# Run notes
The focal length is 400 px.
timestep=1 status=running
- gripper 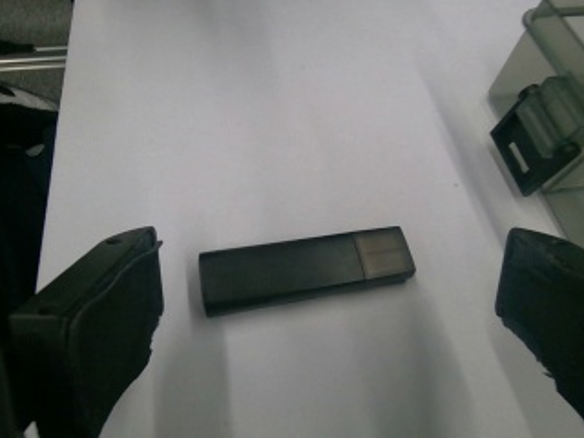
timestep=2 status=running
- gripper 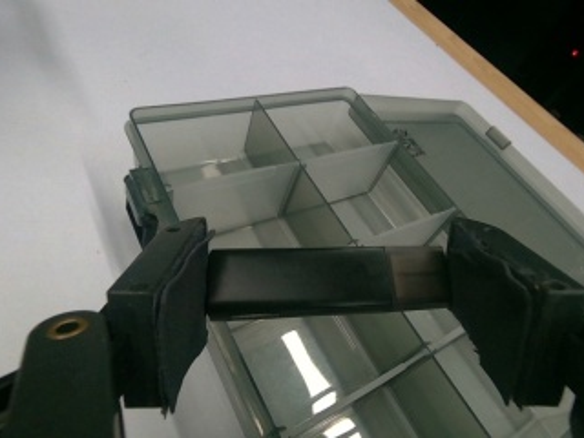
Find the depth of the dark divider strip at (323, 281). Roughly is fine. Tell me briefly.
Somewhere near 8 cm.
